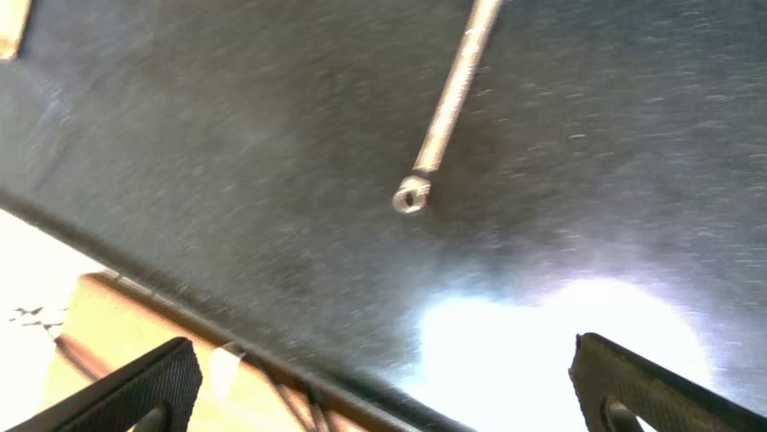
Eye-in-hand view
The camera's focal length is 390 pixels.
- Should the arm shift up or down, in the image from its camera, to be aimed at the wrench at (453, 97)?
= up
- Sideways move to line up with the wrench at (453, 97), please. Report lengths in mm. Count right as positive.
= 43
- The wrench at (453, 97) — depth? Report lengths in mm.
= 288
